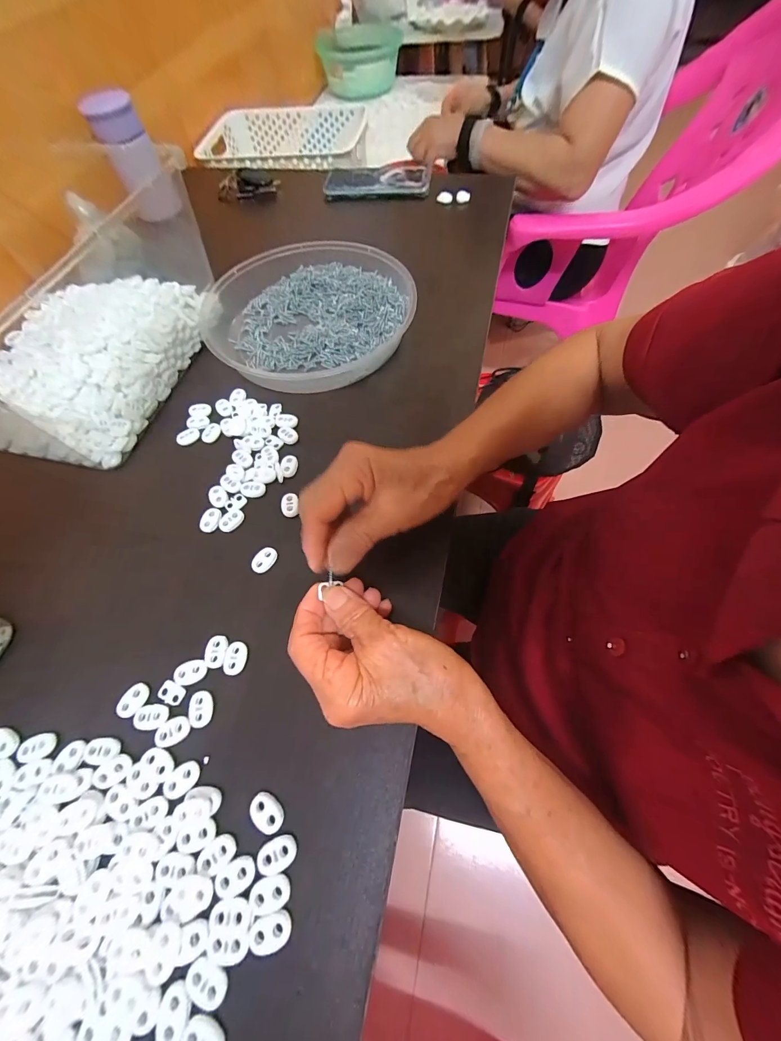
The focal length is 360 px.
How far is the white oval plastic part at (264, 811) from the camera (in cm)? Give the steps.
Edge pixels: (266, 792), (266, 835)
True size ≈ 2.7 cm
Size in pixels = 835 − 792 = 43 px
Distance from the camera = focal length × true size / size in pixels = 360 × 2.7 / 43 = 22.6 cm
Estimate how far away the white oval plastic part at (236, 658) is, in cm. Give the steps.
Edge pixels: (239, 641), (230, 676)
True size ≈ 2.6 cm
Size in pixels = √((239 − 230)² + (676 − 641)²) = 36 px
Distance from the camera = focal length × true size / size in pixels = 360 × 2.6 / 36 = 26.0 cm
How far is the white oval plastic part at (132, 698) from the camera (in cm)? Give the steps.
Edge pixels: (147, 685), (118, 716)
True size ≈ 3.0 cm
Size in pixels = √((147 − 118)² + (716 − 685)²) = 42 px
Distance from the camera = focal length × true size / size in pixels = 360 × 3.0 / 42 = 25.7 cm
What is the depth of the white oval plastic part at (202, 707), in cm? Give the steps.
Edge pixels: (200, 690), (200, 728)
True size ≈ 2.6 cm
Size in pixels = 728 − 690 = 38 px
Distance from the camera = focal length × true size / size in pixels = 360 × 2.6 / 38 = 24.6 cm
